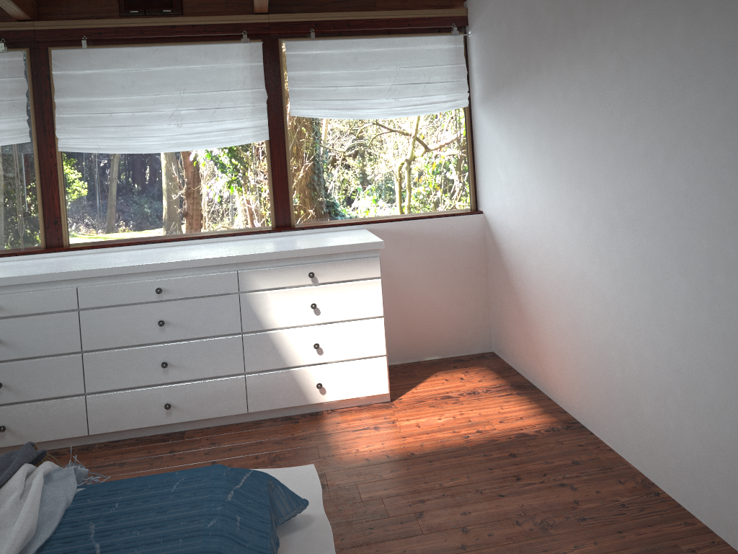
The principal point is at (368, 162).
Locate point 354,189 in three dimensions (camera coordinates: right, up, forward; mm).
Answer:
(-91, -172, 4069)

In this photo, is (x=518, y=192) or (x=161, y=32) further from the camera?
(x=161, y=32)

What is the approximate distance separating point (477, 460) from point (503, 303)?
1282 millimetres

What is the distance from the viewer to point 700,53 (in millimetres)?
2038

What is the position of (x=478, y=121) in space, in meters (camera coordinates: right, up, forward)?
(0.71, 0.27, 4.07)

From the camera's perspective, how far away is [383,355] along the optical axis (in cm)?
340

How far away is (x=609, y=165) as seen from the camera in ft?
8.56

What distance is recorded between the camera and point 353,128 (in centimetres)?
407

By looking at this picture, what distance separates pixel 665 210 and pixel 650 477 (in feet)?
3.57

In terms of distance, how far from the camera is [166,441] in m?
3.13

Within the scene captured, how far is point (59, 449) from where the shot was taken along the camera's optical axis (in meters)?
3.12

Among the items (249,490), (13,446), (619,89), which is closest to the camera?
(249,490)

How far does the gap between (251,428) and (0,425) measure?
1.20 metres

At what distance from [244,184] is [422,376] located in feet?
5.24

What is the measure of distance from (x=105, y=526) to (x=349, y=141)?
2583 millimetres

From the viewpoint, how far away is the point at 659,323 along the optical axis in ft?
7.73

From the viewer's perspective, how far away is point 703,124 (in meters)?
2.04

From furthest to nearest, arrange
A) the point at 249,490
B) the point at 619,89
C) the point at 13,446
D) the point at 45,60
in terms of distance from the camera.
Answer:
the point at 45,60
the point at 13,446
the point at 619,89
the point at 249,490

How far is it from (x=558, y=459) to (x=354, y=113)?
222 cm

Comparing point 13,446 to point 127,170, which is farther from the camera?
point 127,170

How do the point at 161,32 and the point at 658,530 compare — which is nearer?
the point at 658,530

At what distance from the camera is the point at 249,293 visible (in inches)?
128

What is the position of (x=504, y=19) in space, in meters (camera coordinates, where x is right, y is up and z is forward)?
(0.77, 0.81, 3.55)
